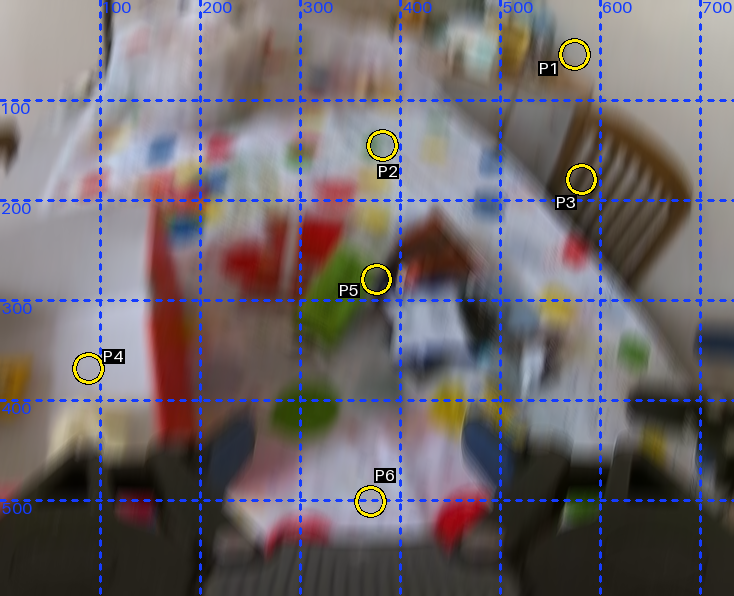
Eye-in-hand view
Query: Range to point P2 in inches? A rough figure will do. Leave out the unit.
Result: 24
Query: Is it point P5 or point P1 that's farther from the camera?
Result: point P1
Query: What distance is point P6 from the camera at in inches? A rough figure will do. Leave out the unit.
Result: 10
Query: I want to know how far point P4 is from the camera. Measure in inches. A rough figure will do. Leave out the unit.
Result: 11
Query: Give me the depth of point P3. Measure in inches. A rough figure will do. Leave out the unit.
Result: 44
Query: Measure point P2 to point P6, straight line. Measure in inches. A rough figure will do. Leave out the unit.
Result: 20
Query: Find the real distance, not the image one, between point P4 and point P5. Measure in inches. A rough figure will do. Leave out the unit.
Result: 10
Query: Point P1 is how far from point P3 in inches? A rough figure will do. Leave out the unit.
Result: 16
